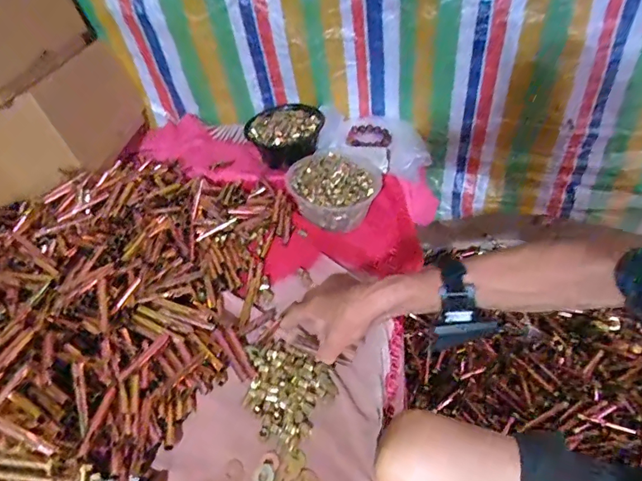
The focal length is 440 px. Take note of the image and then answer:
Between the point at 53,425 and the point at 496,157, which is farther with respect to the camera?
the point at 496,157

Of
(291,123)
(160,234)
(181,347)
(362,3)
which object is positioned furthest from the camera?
(291,123)

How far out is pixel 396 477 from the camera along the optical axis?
441 mm

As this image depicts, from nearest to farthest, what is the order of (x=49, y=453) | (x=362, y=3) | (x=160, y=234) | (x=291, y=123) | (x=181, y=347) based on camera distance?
(x=49, y=453) → (x=181, y=347) → (x=160, y=234) → (x=362, y=3) → (x=291, y=123)

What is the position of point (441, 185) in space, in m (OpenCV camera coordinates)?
(0.317, -0.145, 1.169)

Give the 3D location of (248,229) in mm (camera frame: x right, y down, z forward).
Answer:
(-125, -20, 768)

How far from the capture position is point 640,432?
787mm

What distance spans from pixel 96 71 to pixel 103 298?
61.5 centimetres

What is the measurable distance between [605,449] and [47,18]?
49.90 inches

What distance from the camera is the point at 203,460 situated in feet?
1.649

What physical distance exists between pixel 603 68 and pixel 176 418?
0.972 metres

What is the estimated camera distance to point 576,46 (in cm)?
88.9

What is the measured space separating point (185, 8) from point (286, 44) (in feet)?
0.676

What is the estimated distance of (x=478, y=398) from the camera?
2.793 feet

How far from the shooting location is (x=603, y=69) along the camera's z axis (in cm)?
87.0

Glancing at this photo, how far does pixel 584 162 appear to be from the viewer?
983mm

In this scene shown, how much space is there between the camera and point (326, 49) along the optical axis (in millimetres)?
905

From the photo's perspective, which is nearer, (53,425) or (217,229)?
(53,425)

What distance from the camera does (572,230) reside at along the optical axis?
1133 millimetres

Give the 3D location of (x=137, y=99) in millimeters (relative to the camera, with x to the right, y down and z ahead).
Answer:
(-424, -325, 1021)

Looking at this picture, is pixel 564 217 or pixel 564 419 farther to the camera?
pixel 564 217

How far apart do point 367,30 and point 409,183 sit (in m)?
0.332

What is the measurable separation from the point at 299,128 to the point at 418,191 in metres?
0.324
